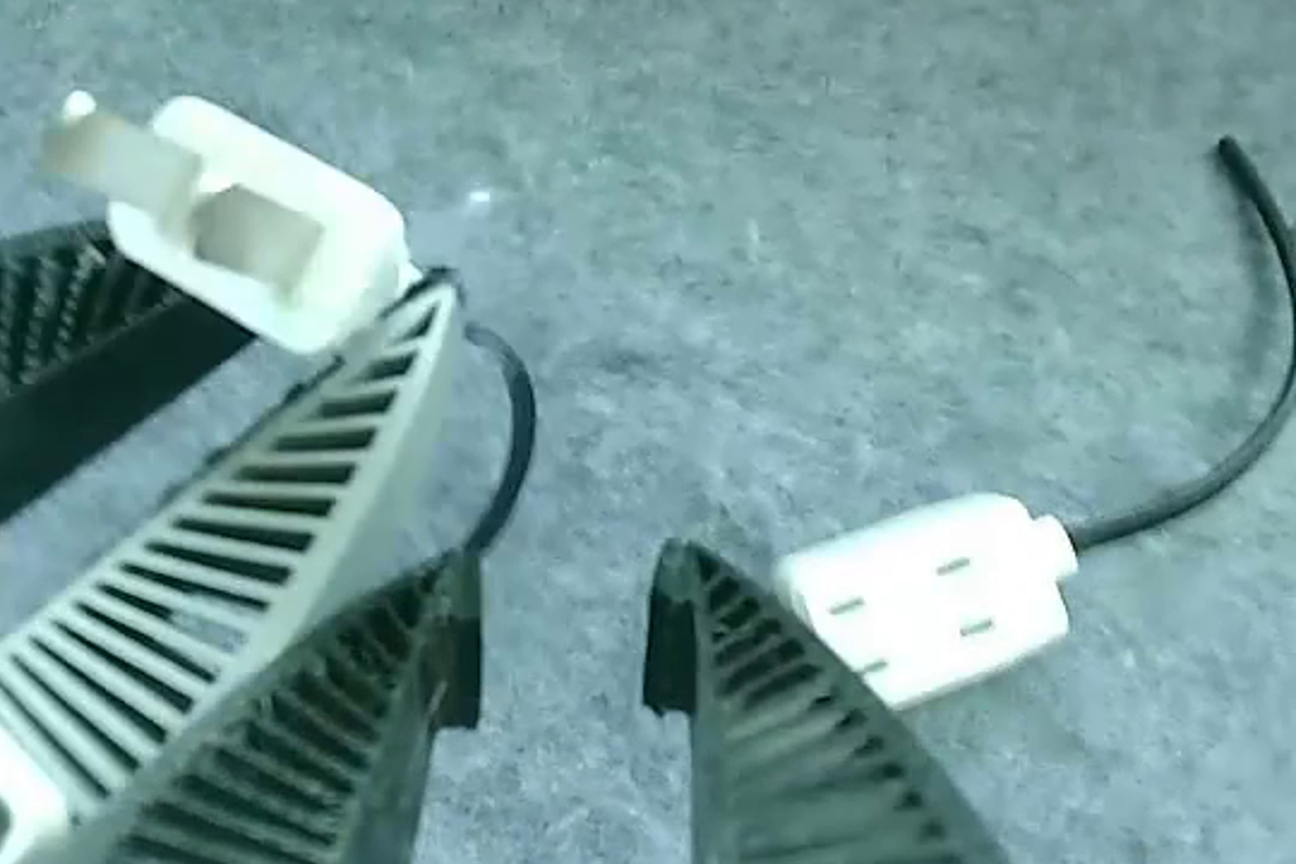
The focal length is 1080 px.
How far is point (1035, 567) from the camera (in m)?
0.203
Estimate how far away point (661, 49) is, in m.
0.277
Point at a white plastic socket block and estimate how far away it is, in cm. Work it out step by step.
Pixel: (930, 598)
Edge pixels: (905, 513), (965, 683)
Size in the image = sqrt((965 - 905)^2 + (683 - 513)^2) = 180 px
Physical size ≈ 3.3 cm
Depth = focal length * physical size / size in the image = 1080 * 3.3 / 180 = 19.8 cm
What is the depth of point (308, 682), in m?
0.099
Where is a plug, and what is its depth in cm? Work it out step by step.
Pixel: (226, 210)
Edge pixels: (62, 114), (387, 304)
Size in the image = sqrt((387 - 62)^2 + (304 - 114)^2) = 376 px
Physical size ≈ 3.5 cm
Depth = focal length * physical size / size in the image = 1080 * 3.5 / 376 = 10.1 cm
